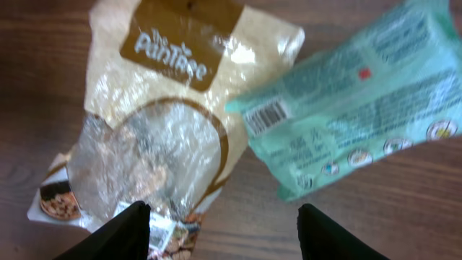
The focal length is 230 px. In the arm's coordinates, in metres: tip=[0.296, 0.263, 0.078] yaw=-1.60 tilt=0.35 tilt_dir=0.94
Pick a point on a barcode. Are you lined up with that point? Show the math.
Barcode: pixel (262, 118)
Going straight down, the gripper lands at: (258, 158)
Gap right in the picture ~ 0.001 m
Gap up in the picture ~ 0.028 m
Picture right, in the arm's axes = (cos(yaw), sin(yaw)) = (cos(-1.60), sin(-1.60)) = (-0.029, -1.000)
Picture up, in the arm's axes = (-sin(yaw), cos(yaw)) = (1.000, -0.029)
Move = gap right * picture right + gap up * picture up = 0.001 * (-0.029, -1.000) + 0.028 * (1.000, -0.029) = (0.028, -0.002) m
New position = tip + move = (0.296, 0.263) + (0.028, -0.002) = (0.324, 0.261) m
Length of the move = sqrt(0.028**2 + (-0.002)**2) = 0.028 m
Lined up (within 0.02 m)? 0.028 >= 0.02, so no
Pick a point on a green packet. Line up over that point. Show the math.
Green packet: pixel (364, 102)
Going straight down, the gripper lands at: (258, 158)
Gap right in the picture ~ 0.057 m
Gap up in the picture ~ 0.042 m
Picture right, in the arm's axes = (cos(yaw), sin(yaw)) = (cos(-1.60), sin(-1.60)) = (-0.029, -1.000)
Picture up, in the arm's axes = (-sin(yaw), cos(yaw)) = (1.000, -0.029)
Move = gap right * picture right + gap up * picture up = 0.057 * (-0.029, -1.000) + 0.042 * (1.000, -0.029) = (0.040, -0.058) m
New position = tip + move = (0.296, 0.263) + (0.040, -0.058) = (0.336, 0.205) m
Length of the move = sqrt(0.040**2 + (-0.058)**2) = 0.070 m
Lined up to begin with (within 0.02 m)? 0.070 >= 0.02, so no
